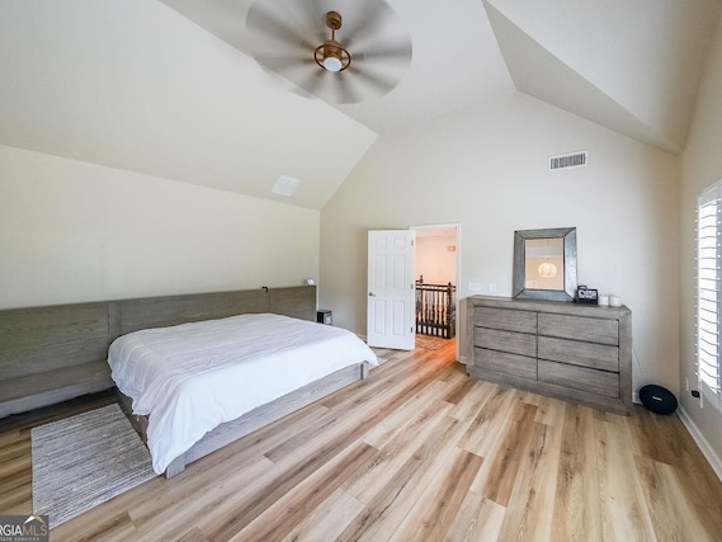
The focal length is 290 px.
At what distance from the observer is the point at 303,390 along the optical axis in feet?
9.67

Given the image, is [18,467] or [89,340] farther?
[89,340]

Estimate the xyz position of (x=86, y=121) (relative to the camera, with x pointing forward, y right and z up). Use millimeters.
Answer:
(3086, -2792, 1537)

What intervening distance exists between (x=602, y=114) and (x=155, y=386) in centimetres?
478

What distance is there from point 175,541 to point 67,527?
639mm

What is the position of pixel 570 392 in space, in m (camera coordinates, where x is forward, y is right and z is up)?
(2.98, 2.27, -1.31)

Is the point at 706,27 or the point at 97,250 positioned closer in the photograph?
the point at 706,27

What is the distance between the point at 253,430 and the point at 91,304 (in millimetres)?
2503

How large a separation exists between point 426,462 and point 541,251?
2.84m

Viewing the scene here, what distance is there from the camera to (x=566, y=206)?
3.37m

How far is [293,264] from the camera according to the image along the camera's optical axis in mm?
5783

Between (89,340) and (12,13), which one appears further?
(89,340)

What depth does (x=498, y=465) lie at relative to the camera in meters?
2.07

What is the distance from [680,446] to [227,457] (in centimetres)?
363

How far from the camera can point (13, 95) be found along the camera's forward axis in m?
2.71

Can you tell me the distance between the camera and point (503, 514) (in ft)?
5.44

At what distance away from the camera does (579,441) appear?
91.6 inches

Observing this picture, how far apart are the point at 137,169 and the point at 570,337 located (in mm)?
5593

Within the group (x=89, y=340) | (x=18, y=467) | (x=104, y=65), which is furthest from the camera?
(x=89, y=340)

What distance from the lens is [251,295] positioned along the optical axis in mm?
4905

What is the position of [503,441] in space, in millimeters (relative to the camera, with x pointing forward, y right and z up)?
(2357, 1211, -1434)

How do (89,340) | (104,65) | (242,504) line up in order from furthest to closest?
(89,340) > (104,65) > (242,504)

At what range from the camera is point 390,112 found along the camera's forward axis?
13.6 feet
